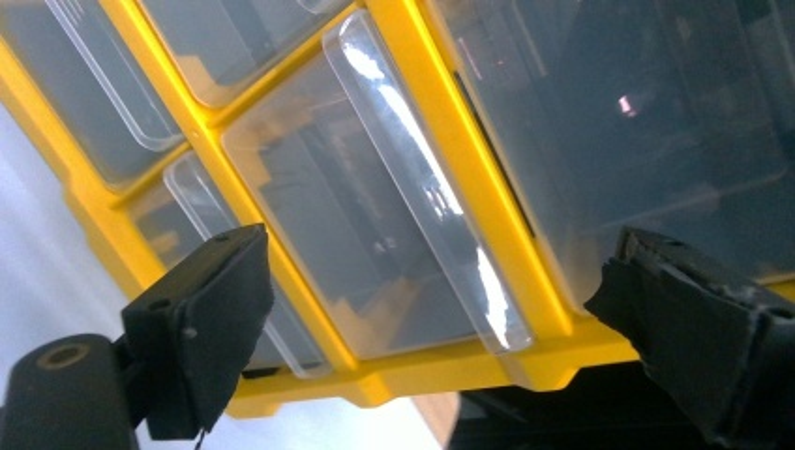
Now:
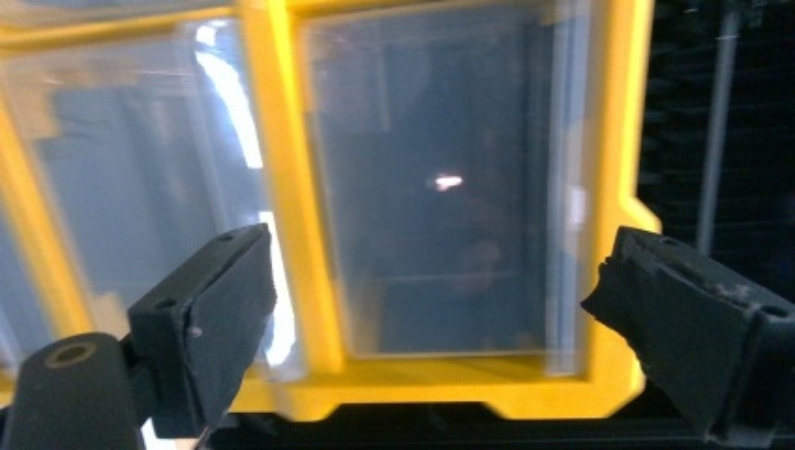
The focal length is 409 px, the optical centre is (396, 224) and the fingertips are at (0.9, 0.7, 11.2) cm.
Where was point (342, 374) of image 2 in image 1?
[571, 335]
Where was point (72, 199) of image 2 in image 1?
[297, 236]
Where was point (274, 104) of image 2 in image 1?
[422, 77]
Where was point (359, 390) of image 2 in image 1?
[596, 350]
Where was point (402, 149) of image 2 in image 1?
[567, 87]
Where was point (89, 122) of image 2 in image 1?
[292, 172]
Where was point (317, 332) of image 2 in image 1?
[532, 296]
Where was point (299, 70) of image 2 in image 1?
[435, 34]
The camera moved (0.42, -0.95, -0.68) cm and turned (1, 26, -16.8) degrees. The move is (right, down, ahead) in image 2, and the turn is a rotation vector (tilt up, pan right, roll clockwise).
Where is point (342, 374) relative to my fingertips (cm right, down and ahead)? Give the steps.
Match in image 1: (571, 335)
Lens distortion: small
Without the rotation = (571, 335) rotated by (-1, -26, 16.8) degrees = (341, 352)
Shift in y = 352 - 374 = -22 px
Pixels from centre = 352 - 224 = 128 px
Depth = (focal length × move down - pixels from centre × move ahead) / shift = (409 × (-0.95) - 128 × (-0.68)) / (-22) = (-388.55 - (-87.04)) / (-22) = -301.51 / (-22) = 13.7 cm
Right of the camera = (x - centre x) × depth / focal length = (342 - 396) × 13.7 / 409 = -1.8 cm
Down from the camera = (y - centre y) × depth / focal length = (374 - 224) × 13.7 / 409 = 5.0 cm
Offset = (right, down, depth) - fingertips = (-1.8, 5.0, 13.7) - (0.9, 0.7, 11.2) = (-2.7, 4.3, 2.5) cm
Between the fingers? no
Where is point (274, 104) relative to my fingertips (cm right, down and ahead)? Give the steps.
Match in image 1: (422, 77)
Lens distortion: small
Without the rotation = (422, 77) rotated by (-1, -26, 16.8) degrees = (276, 64)
Shift in y = 64 - 104 = -40 px
Pixels from centre = 64 - 224 = -160 px
Depth = (focal length × move down - pixels from centre × move ahead) / shift = (409 × (-0.95) - (-160) × (-0.68)) / (-40) = (-388.55 - 108.8) / (-40) = -497.35 / (-40) = 12.4 cm
Right of the camera = (x - centre x) × depth / focal length = (274 - 396) × 12.4 / 409 = -3.7 cm
Down from the camera = (y - centre y) × depth / focal length = (104 - 224) × 12.4 / 409 = -3.6 cm
Offset = (right, down, depth) - fingertips = (-3.7, -3.6, 12.4) - (0.9, 0.7, 11.2) = (-4.6, -4.3, 1.2) cm
Between the fingers? no
